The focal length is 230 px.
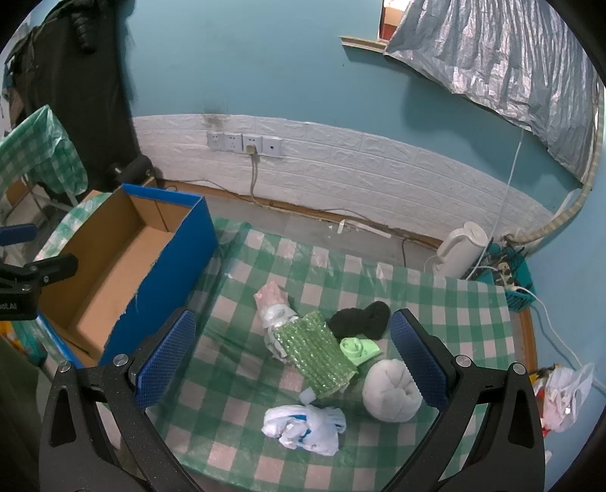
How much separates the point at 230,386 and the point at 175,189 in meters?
1.13

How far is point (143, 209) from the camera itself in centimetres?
41.1

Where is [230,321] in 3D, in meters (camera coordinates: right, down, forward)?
(-0.091, 0.111, 0.320)

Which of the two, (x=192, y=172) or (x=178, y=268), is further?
(x=192, y=172)

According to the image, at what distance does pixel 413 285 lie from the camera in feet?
1.24

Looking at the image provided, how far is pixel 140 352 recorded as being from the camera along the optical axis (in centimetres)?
6.7

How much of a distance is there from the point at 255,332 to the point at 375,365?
0.578 feet

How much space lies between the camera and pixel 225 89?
2.330ft

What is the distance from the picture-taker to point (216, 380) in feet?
0.86

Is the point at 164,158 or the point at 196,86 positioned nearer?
the point at 196,86

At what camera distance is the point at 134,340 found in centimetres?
22.5

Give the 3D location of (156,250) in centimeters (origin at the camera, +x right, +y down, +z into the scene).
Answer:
(-27.0, 1.1, 40.8)

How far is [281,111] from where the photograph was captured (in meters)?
0.73

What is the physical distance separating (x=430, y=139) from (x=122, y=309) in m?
0.95

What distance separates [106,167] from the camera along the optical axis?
0.85m

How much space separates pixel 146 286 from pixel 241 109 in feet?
2.51

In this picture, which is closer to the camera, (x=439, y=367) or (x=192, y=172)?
(x=439, y=367)
